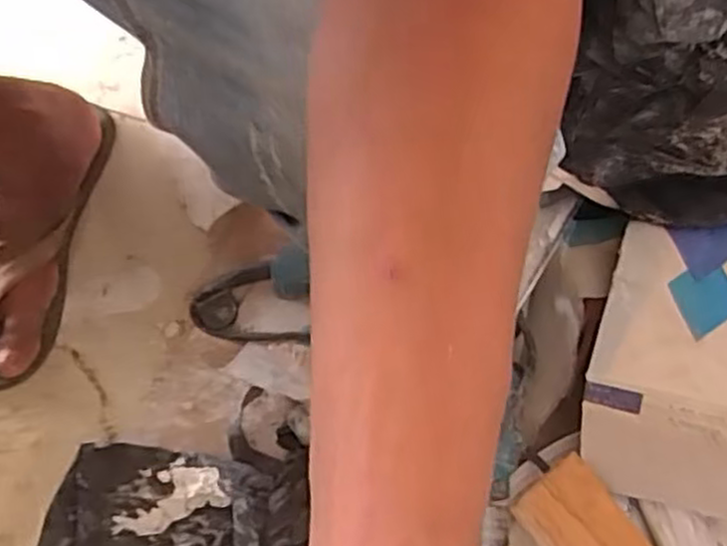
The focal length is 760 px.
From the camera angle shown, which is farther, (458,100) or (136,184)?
(136,184)

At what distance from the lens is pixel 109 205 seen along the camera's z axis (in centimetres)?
68.8

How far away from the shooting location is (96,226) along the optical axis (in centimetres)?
68.1

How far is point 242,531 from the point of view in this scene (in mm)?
533

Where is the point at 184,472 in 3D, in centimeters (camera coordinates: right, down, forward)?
(-12.7, 14.6, 57.7)

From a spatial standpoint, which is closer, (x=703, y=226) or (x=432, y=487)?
(x=432, y=487)

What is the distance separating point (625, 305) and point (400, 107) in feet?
0.976

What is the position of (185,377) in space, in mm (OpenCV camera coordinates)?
(-135, 81, 615)

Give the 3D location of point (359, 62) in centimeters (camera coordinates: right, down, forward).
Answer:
(-0.1, -6.8, 25.0)

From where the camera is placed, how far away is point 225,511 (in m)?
0.567

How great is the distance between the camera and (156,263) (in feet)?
2.169

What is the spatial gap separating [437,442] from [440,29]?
0.126 meters

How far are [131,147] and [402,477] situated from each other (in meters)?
0.570

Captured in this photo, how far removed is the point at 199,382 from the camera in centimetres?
61.0

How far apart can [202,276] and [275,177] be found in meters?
0.327

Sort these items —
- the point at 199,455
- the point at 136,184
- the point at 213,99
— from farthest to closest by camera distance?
the point at 136,184 → the point at 199,455 → the point at 213,99

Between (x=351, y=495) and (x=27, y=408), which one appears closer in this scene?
(x=351, y=495)

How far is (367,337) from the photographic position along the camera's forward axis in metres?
0.223

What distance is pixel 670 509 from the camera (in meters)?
0.486

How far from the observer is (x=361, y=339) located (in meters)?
0.224

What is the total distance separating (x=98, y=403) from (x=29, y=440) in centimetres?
5.7

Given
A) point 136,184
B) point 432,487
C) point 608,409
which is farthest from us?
point 136,184

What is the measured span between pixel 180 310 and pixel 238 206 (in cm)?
9.8
